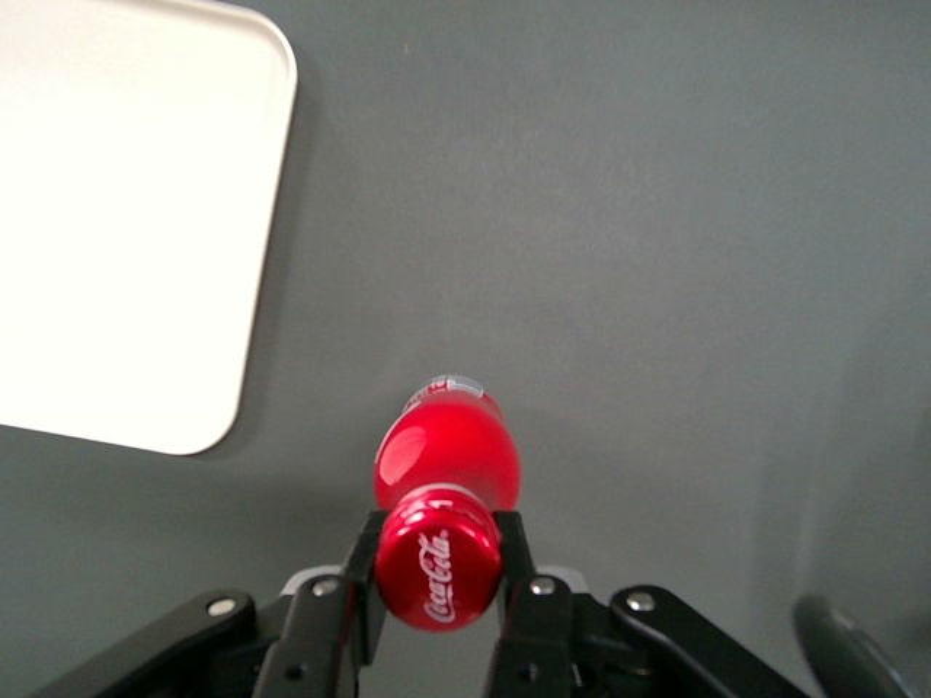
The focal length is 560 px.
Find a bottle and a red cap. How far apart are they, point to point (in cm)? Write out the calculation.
Bottle: at (447, 464), depth ≈ 15.0 cm
Red cap: at (438, 560), depth ≈ 11.1 cm
Gap across the image ≈ 1.1 cm
Depth gap = 15.0 - 11.1 = 3.9 cm
Total distance = √(gap across the image² + depth gap²) = √(1.1² + 3.9²) = 4.1 cm
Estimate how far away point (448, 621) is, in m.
0.115
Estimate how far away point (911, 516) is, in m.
0.360
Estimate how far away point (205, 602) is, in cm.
10.3
